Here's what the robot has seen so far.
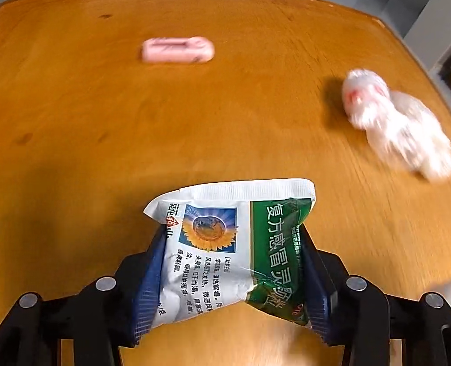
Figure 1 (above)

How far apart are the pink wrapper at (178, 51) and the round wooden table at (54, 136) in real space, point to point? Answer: ~0.135m.
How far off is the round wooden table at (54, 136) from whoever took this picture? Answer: ~0.184m.
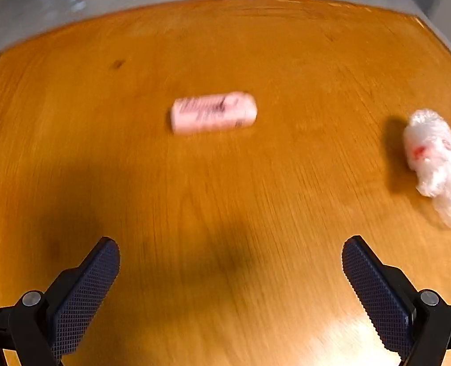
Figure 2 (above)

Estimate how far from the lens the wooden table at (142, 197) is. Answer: ~0.187m.
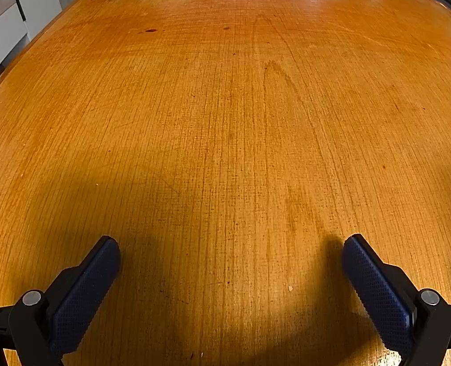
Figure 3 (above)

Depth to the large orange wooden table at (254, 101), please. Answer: ~0.164m.
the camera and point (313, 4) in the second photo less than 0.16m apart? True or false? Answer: False.
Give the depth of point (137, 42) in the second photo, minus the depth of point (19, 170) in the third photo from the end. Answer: 0.099m.
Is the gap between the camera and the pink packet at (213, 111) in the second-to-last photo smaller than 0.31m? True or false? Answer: True.
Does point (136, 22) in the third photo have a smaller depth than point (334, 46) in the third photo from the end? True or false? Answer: True.
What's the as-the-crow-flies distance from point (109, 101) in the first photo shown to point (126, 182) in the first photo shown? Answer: ~0.078m.
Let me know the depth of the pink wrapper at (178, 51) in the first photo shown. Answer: ~0.233m.
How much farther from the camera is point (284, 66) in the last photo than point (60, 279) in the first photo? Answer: 0.044m.
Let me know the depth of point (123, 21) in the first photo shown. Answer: ~0.266m.
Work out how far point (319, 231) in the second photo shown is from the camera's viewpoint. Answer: ~0.182m.
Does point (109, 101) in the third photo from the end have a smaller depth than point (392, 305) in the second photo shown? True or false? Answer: False.
